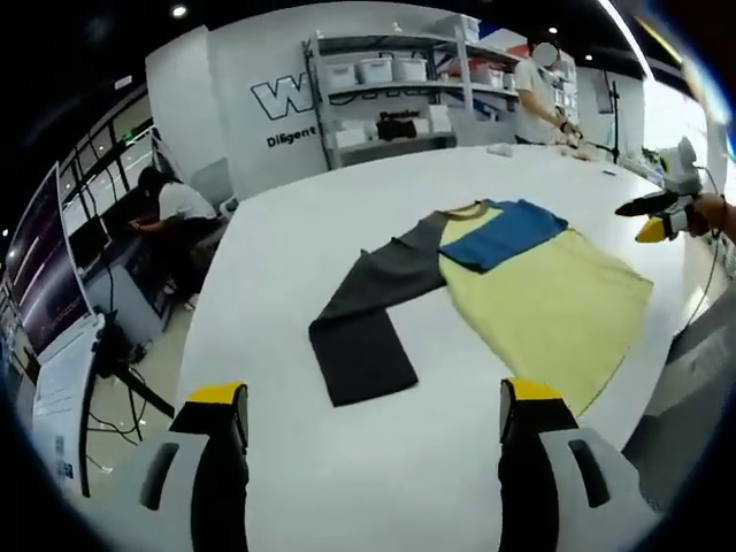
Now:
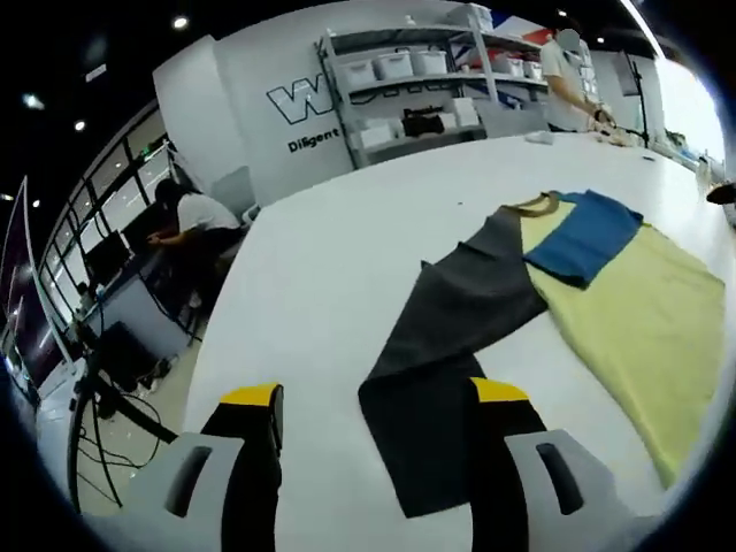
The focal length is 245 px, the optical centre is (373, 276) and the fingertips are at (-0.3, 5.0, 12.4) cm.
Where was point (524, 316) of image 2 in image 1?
[425, 289]
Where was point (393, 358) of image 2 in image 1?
[334, 308]
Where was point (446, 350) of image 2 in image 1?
[368, 305]
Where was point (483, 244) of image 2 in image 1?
[410, 239]
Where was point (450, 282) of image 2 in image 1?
[377, 264]
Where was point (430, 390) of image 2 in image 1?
[355, 328]
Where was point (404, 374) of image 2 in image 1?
[340, 318]
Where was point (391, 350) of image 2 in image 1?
[333, 304]
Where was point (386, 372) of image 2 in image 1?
[328, 316]
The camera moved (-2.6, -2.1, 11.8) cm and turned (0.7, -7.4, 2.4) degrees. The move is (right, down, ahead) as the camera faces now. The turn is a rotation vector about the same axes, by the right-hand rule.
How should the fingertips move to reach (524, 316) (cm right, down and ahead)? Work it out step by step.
Same point in image 1: (425, 289)
Lens distortion: too large to triangulate
Depth ≈ 19.1 cm
Right of the camera ≈ 13.9 cm
Down from the camera ≈ 3.7 cm
From the fingertips = (right, down, depth) - fingertips = (13.9, 3.7, 19.1) - (-0.3, 5.0, 12.4) = (14.2, -1.3, 6.7) cm
Between the fingers? no
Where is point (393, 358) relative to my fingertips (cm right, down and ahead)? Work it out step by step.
Same point in image 1: (334, 308)
Lens distortion: too large to triangulate
Depth ≈ 19.5 cm
Right of the camera ≈ 1.7 cm
Down from the camera ≈ 6.8 cm
From the fingertips = (right, down, depth) - fingertips = (1.7, 6.8, 19.5) - (-0.3, 5.0, 12.4) = (2.0, 1.8, 7.1) cm
Between the fingers? no
